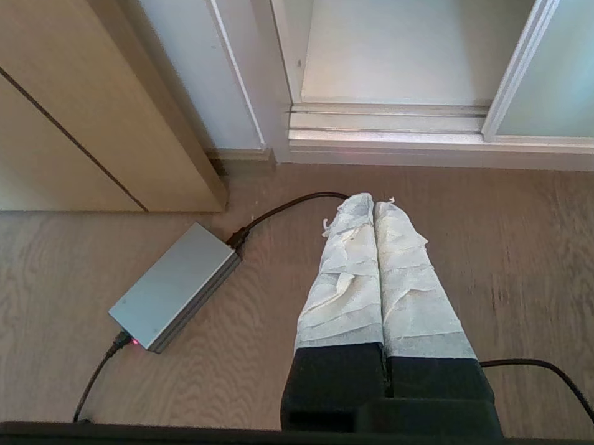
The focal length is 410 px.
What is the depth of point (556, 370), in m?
0.661
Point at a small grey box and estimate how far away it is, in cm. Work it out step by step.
Pixel: (160, 302)
Endpoints: (131, 335), (219, 239)
Span in pixels = sqrt((219 - 131)^2 + (335 - 239)^2) = 130 px
True span ≈ 20.8 cm
Depth = focal length * true span / span in pixels = 410 * 20.8 / 130 = 65.6 cm
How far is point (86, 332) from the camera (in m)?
0.721
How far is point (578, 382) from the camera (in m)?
0.653
